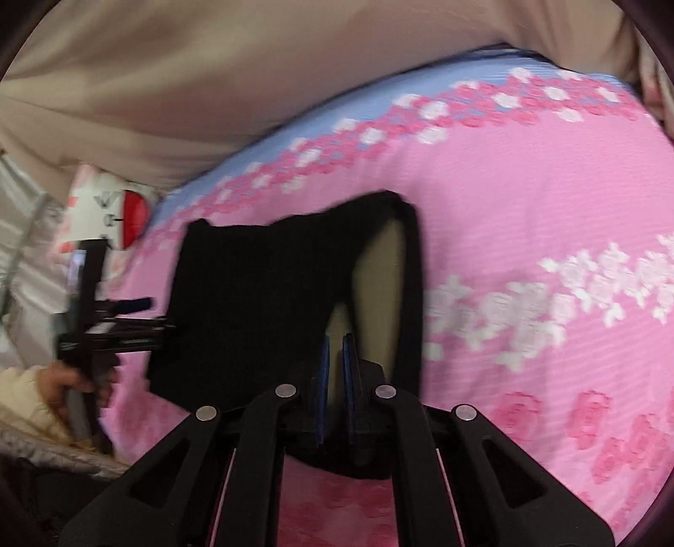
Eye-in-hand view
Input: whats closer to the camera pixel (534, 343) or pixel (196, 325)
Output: Pixel (534, 343) is closer.
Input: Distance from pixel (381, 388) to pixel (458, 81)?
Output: It comes to 419 mm.
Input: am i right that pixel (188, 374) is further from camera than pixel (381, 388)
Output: Yep
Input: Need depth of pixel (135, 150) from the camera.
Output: Around 428 mm.
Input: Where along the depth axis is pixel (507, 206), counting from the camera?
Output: Somewhere near 178 mm.
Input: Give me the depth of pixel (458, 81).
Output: Roughly 276 mm.
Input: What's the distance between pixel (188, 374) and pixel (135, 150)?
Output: About 569 mm.
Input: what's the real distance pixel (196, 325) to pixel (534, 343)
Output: That's roughly 274 mm.
